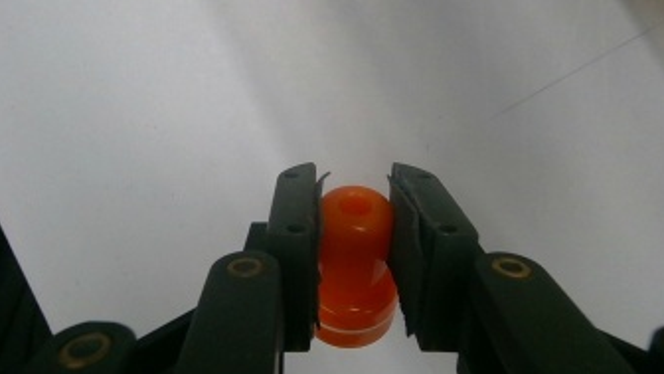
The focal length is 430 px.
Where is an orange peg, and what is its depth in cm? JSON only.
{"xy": [358, 299], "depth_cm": 9.7}
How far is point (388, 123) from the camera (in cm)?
18.2
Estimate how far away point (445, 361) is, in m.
0.175
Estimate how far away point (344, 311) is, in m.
0.098
